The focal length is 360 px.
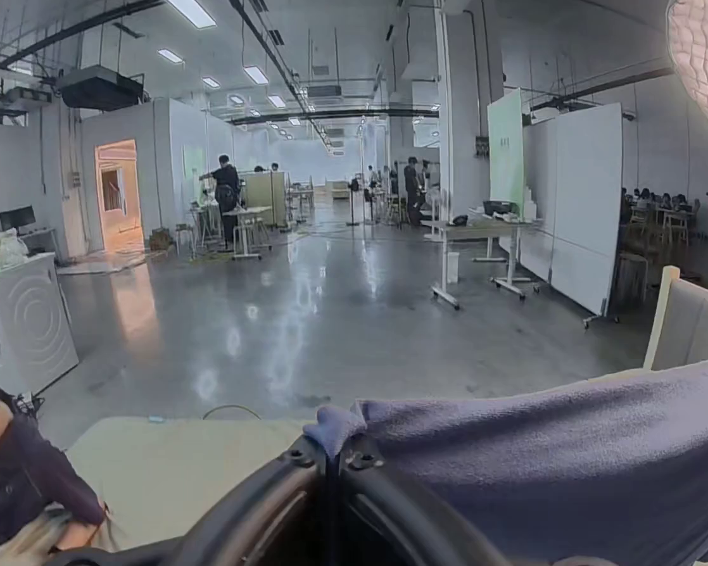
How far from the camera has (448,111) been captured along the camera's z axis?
535.8cm

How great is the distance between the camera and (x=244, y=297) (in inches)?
145.21

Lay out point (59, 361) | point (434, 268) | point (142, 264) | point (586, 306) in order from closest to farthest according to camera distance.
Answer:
point (59, 361)
point (586, 306)
point (434, 268)
point (142, 264)

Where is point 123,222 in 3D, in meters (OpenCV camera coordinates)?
(-4.835, -1.265, 6.472)

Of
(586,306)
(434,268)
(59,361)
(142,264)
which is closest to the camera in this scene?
(59,361)

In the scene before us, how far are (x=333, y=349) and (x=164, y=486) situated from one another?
1.80 m

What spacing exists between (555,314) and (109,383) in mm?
3535

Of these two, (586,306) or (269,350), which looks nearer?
(269,350)

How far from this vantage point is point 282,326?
2.91m

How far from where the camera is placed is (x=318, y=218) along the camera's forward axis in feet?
22.09

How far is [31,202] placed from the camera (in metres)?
4.98

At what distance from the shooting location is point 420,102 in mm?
6588

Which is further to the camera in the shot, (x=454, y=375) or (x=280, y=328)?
(x=280, y=328)

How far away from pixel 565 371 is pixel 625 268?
1972mm

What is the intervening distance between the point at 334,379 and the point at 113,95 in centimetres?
657.5

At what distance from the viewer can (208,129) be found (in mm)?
6653

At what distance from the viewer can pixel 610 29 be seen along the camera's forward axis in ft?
15.39

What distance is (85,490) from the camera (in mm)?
546

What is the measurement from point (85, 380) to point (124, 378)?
0.998 ft

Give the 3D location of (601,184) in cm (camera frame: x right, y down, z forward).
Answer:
(204.3, -80.5, 244.9)

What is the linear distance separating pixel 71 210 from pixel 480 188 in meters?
7.62

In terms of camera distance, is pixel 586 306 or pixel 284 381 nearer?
pixel 284 381

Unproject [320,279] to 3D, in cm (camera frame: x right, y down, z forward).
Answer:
(-39.7, -4.1, 420.4)
